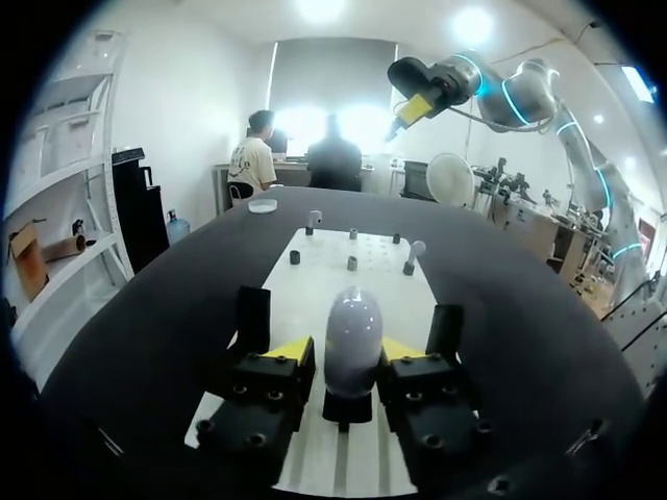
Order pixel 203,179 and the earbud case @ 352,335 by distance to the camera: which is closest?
The earbud case @ 352,335.
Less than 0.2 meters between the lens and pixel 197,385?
Yes.
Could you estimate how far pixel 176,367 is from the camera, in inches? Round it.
Approx. 4 inches.
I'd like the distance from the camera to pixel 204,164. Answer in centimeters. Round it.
Approx. 181 centimeters.
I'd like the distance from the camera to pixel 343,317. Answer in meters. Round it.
Approx. 0.09 meters.
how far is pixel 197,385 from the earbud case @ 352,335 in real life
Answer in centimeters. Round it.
Approx. 11 centimeters.
